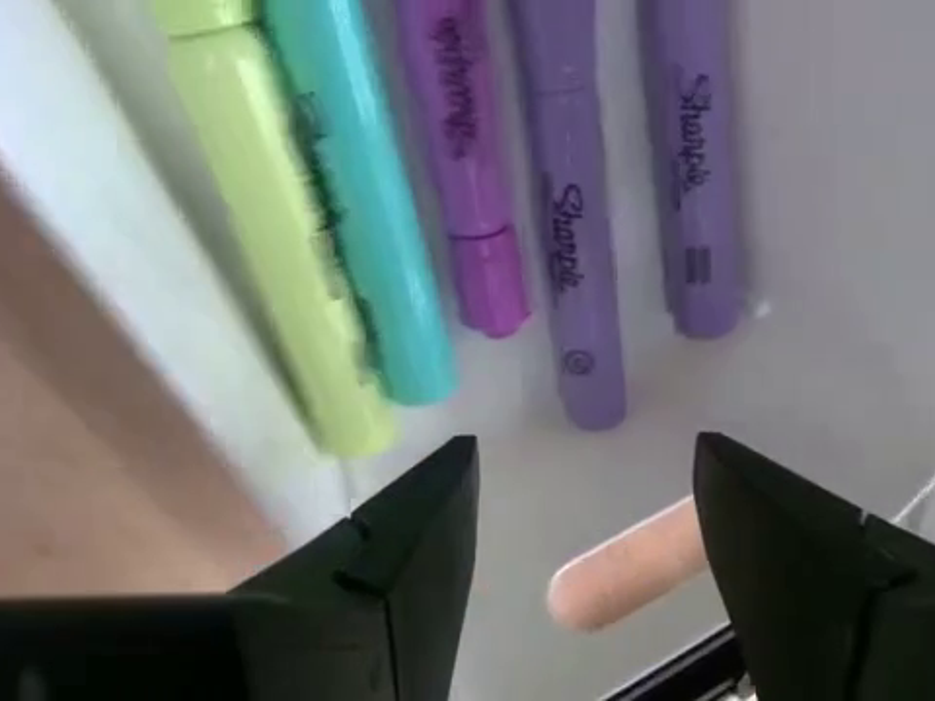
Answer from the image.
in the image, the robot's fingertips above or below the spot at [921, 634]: above
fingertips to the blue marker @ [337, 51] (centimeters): 8.3
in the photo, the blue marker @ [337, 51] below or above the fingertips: above
